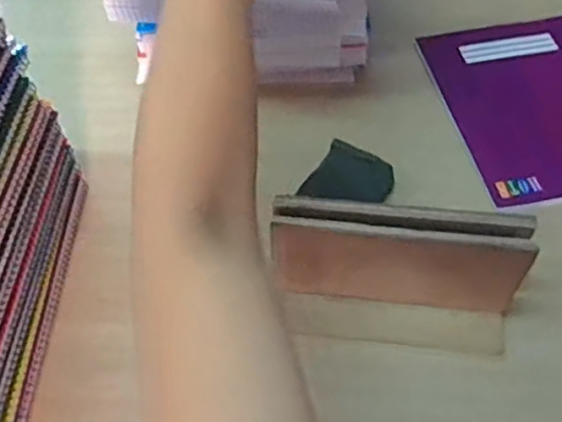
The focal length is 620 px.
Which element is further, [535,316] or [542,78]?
[542,78]

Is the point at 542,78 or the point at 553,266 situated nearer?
the point at 553,266

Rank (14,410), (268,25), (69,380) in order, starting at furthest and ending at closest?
(268,25) → (69,380) → (14,410)

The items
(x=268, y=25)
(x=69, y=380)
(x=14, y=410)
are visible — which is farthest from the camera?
(x=268, y=25)

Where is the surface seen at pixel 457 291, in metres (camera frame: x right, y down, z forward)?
(0.150, 0.068, 0.529)

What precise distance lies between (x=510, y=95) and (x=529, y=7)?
0.721 ft

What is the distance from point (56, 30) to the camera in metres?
0.818

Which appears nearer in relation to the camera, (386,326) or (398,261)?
(398,261)

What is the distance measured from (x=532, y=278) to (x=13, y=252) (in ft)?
1.508

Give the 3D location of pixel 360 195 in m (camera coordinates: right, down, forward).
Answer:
(0.081, -0.016, 0.639)

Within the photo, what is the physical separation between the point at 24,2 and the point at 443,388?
733 mm

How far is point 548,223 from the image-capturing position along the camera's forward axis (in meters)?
0.609

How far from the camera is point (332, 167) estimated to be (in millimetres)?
645

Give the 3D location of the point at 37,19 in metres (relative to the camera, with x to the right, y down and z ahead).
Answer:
(-0.328, -0.258, 0.831)

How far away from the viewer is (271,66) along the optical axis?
2.429 ft

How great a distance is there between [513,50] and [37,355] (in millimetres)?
636

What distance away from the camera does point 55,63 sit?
0.781 m

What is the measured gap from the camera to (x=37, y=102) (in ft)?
1.700

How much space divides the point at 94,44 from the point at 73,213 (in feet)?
0.949

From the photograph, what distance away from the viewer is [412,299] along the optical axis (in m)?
0.544

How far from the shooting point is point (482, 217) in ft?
1.615

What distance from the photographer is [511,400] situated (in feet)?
1.737

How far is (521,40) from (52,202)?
590 millimetres
